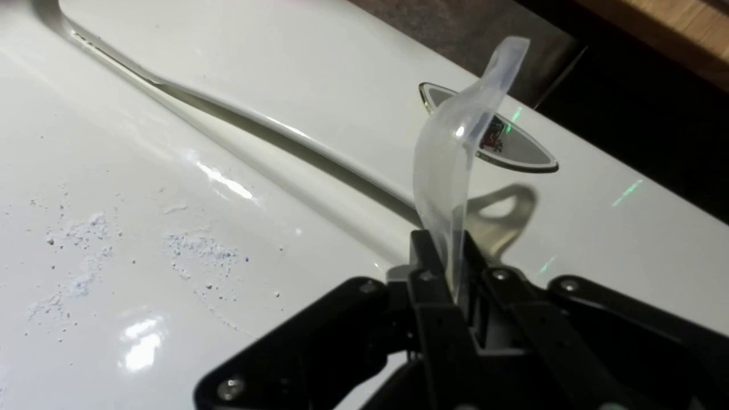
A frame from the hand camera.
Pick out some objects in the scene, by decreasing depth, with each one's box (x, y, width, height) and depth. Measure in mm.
- white powder: [27, 212, 87, 111], 220 mm
- white powder: [163, 231, 77, 100], 209 mm

